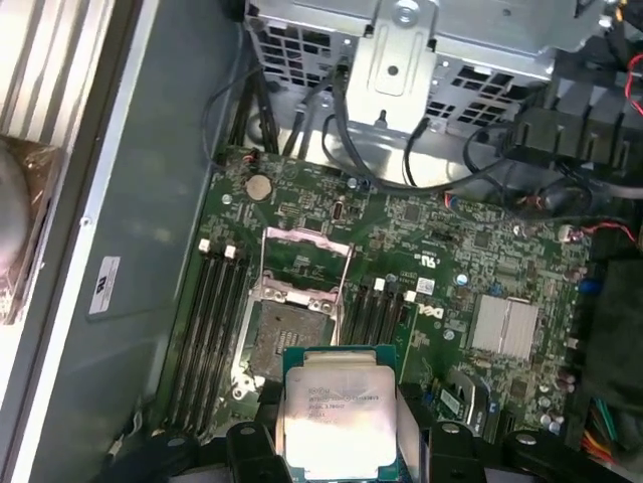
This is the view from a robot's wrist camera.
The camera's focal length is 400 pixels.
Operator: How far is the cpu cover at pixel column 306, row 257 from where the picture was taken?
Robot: About 31.5 cm
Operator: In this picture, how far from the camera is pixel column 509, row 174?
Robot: About 30.6 cm
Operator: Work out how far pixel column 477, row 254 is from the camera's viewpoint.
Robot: About 31.2 cm
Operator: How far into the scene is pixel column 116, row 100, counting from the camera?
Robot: About 17.2 cm
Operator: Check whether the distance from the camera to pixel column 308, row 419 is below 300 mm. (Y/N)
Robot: Y
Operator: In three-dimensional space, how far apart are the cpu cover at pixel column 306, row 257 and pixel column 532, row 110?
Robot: About 18.3 cm
